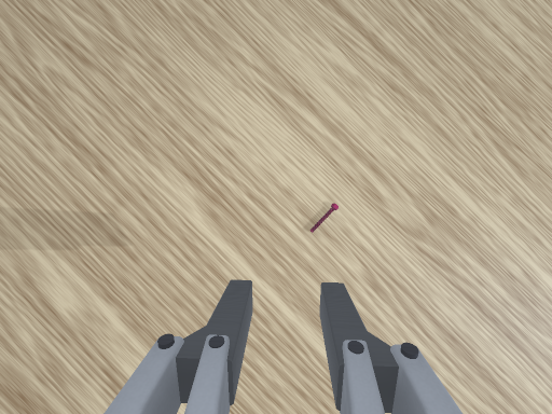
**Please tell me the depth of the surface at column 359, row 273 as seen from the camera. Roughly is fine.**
About 191 mm.

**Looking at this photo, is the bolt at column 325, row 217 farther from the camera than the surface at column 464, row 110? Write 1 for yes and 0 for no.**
0

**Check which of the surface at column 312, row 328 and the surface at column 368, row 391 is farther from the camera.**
The surface at column 312, row 328 lies farther out.

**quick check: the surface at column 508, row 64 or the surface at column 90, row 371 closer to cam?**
It's the surface at column 90, row 371.

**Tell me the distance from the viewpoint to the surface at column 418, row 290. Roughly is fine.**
Around 194 mm.

